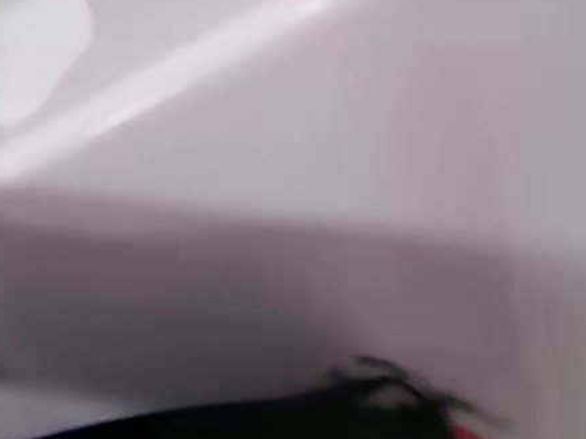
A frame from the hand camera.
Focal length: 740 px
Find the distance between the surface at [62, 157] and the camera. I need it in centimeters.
5.9 centimeters.
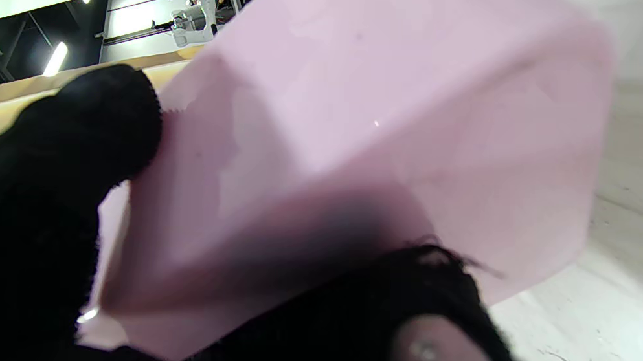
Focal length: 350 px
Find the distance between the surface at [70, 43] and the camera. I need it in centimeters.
358.6 centimeters.
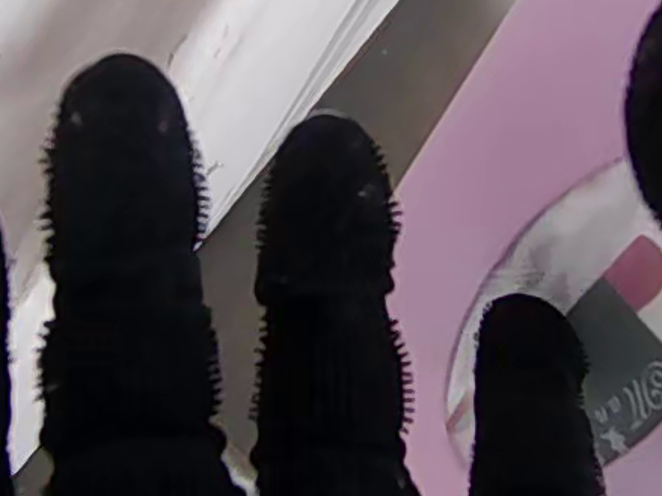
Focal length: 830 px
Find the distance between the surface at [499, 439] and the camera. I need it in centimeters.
12.3 centimeters.
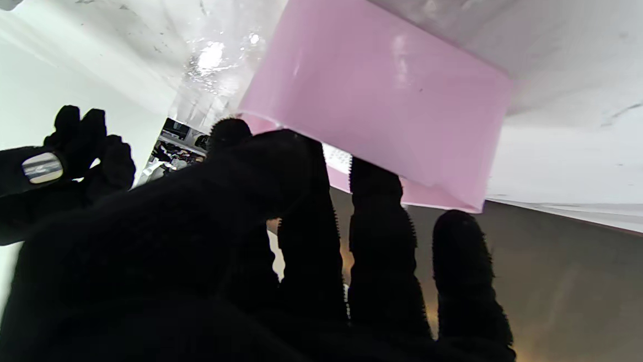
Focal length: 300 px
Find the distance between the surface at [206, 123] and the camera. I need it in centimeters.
64.6 centimeters.
